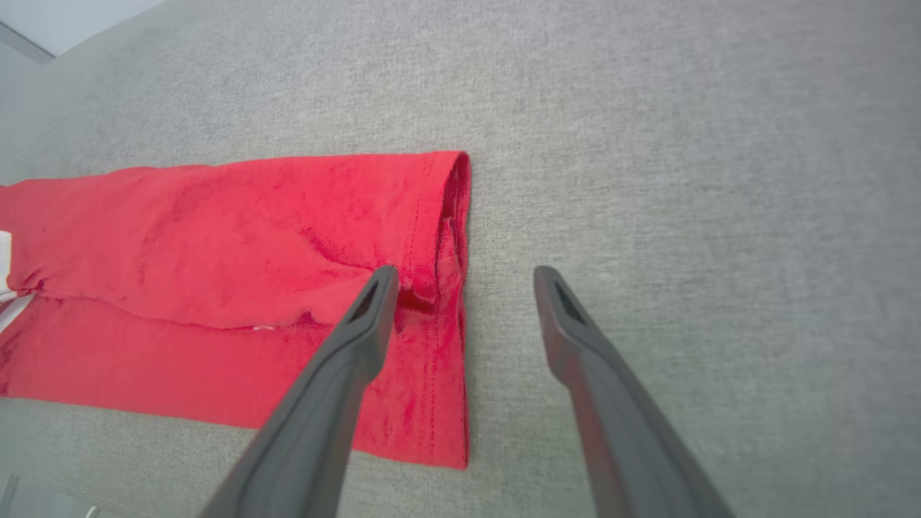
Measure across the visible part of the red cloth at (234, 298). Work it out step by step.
Actual span ≈ 13.8 cm
Endpoints: (234, 164), (234, 425)
Span in the image = 425 - 164 = 261 px
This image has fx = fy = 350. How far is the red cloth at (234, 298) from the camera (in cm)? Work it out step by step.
Depth = focal length * actual span / span in the image = 350 * 13.8 / 261 = 18.5 cm
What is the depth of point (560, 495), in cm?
13.1
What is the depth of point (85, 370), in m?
0.206
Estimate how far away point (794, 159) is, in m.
0.137
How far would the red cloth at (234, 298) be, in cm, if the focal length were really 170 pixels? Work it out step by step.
Depth = focal length * actual span / span in the image = 170 * 13.8 / 261 = 9.0 cm
